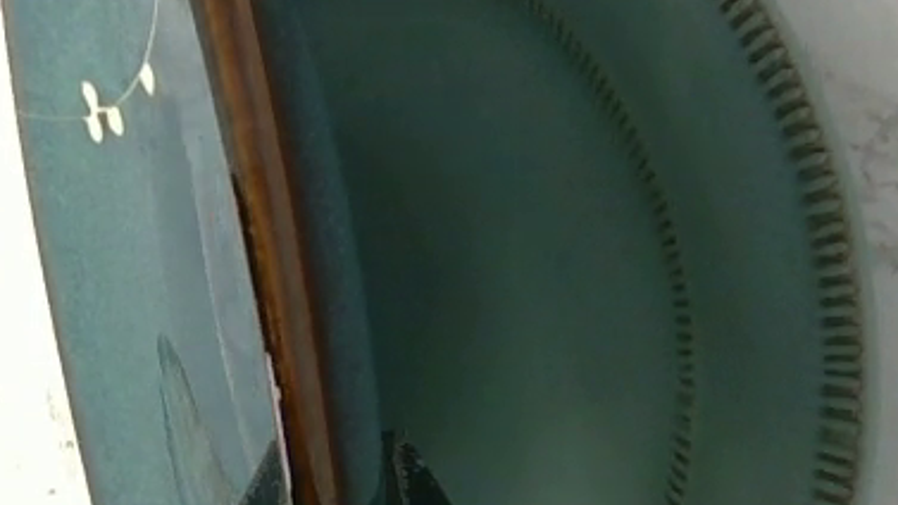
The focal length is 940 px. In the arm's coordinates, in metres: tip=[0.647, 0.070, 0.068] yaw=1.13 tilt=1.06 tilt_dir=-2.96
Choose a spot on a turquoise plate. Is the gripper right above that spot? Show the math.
Turquoise plate: pixel (608, 237)
Where the gripper would land: (534, 419)
Offset right in the picture ≈ 0.017 m
Offset up in the picture ≈ 0.036 m
Picture right, in the arm's axes = (cos(yaw), sin(yaw)) = (cos(1.13), sin(1.13)) = (0.427, 0.904)
Picture up, in the arm's axes = (-sin(yaw), cos(yaw)) = (-0.904, 0.427)
Move = offset right × picture right + offset up × picture up = 0.017 × (0.427, 0.904) + 0.036 × (-0.904, 0.427) = (-0.025, 0.031) m
Target = tip + move = (0.647, 0.070) + (-0.025, 0.031) = (0.622, 0.101) m
Length of the move = √((-0.025)² + 0.031²) = 0.040 m
Lined up (within 0.02 m)? 0.040 ≥ 0.02, so no
